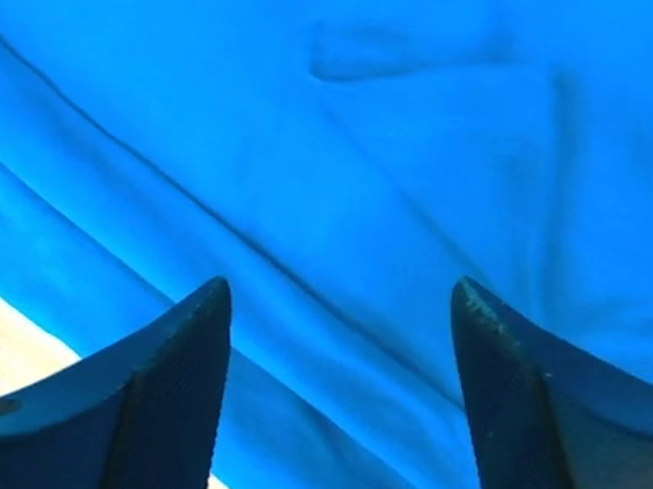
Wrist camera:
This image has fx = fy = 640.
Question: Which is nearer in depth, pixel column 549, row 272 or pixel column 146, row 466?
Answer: pixel column 146, row 466

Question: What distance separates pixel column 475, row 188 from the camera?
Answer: 18.2 centimeters

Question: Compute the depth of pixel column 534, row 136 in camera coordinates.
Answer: 17.5 centimeters

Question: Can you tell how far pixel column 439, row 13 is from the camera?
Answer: 17.2 centimeters

